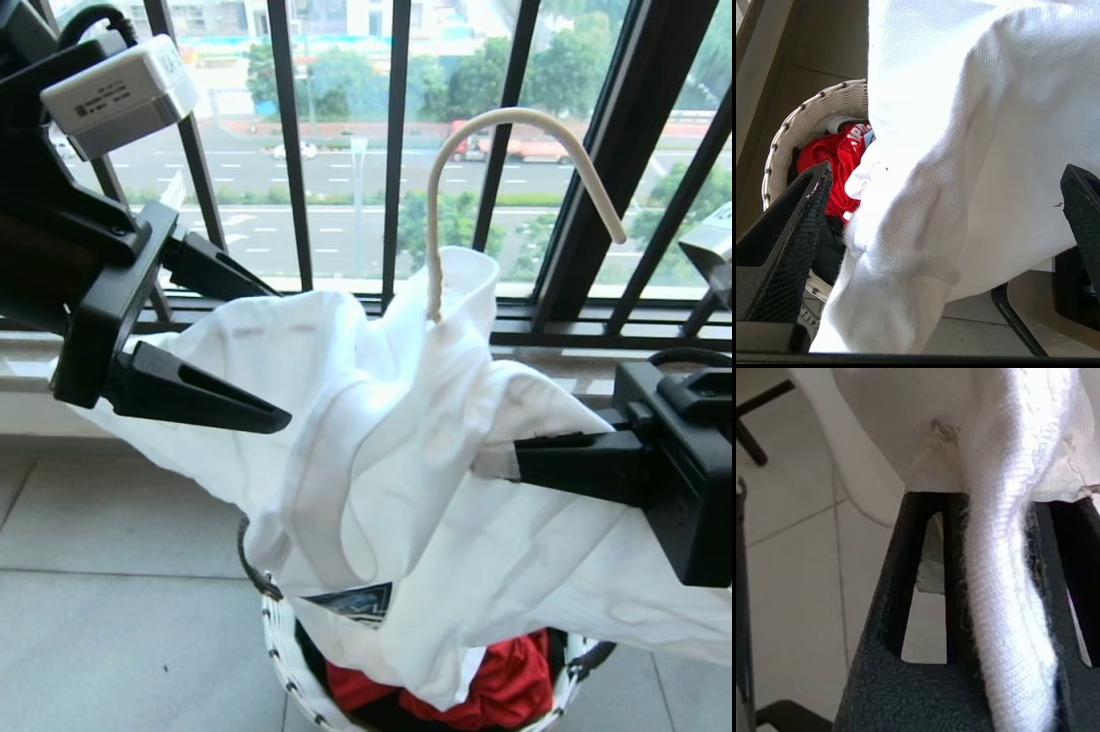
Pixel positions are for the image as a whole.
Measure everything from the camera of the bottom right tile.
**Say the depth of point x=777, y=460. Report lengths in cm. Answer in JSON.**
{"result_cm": 143.3}

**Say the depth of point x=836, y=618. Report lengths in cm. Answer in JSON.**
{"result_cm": 113.0}

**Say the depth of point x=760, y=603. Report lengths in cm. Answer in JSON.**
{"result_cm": 122.6}

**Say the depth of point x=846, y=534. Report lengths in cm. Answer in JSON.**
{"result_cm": 121.8}

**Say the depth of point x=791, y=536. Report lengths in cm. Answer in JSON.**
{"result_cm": 128.6}

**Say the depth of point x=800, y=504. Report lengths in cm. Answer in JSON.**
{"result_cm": 131.9}

